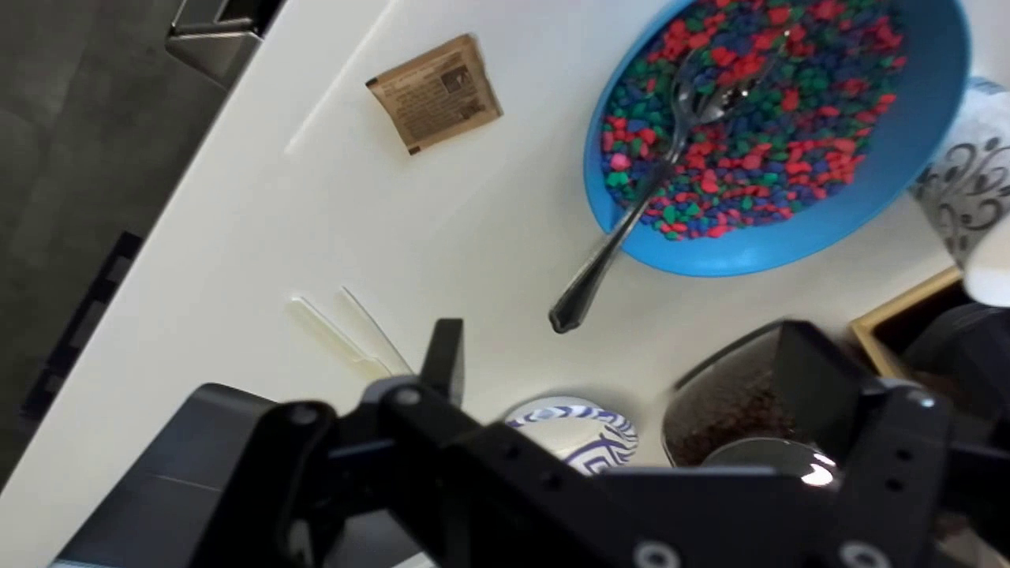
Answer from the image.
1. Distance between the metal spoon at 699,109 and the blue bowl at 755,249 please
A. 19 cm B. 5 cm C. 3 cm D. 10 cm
D
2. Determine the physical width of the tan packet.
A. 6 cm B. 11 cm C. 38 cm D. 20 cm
A
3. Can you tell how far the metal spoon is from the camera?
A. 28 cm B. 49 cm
A
